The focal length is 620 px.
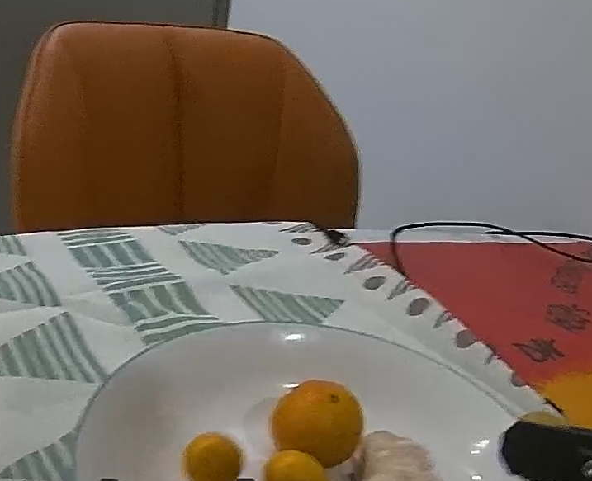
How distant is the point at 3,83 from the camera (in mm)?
1430

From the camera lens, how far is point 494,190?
3.371 ft

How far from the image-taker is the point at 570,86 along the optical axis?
0.877 m

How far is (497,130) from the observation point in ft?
3.313

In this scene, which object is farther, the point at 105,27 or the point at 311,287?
the point at 105,27

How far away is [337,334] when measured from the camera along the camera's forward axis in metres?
0.311

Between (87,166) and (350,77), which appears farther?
(350,77)

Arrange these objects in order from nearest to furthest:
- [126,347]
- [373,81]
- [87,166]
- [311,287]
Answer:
[126,347]
[311,287]
[87,166]
[373,81]

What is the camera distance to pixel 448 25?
1065mm

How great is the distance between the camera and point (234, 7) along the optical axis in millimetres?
1681

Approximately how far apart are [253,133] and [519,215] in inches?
18.66

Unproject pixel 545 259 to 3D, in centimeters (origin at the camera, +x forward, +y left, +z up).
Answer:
(66.2, -28.6, -1.2)

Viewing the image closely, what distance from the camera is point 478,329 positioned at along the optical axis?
0.455m

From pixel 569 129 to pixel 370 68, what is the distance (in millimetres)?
487

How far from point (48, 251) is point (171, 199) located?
0.349m

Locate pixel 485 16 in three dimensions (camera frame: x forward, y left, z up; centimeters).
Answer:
(99.5, -34.0, 39.7)

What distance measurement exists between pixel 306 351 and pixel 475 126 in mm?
853

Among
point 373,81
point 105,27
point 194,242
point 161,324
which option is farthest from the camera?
point 373,81

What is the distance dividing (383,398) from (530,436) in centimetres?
12.1

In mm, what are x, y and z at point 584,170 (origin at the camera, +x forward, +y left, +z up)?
(873, -448, 122)

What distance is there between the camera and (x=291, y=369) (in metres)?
0.297

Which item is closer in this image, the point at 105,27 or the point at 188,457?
the point at 188,457

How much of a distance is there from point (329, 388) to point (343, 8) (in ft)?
3.935
